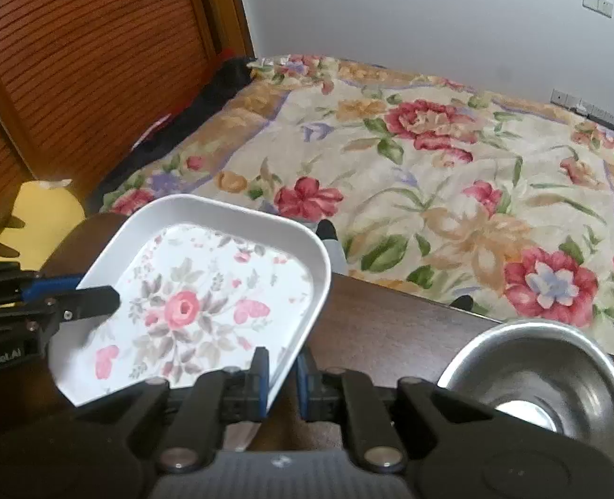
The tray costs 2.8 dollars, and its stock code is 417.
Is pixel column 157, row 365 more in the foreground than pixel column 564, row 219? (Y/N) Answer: Y.
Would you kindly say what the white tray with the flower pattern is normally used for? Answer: It is normally used for holding, serving or carrying food and small items.
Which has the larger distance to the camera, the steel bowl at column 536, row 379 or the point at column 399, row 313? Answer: That would be the point at column 399, row 313.
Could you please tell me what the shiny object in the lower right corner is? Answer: It is a round, silver-coloured metal bowl.
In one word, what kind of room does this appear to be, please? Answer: Bedroom
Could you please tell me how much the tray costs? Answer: The tray costs 2.8 dollars.
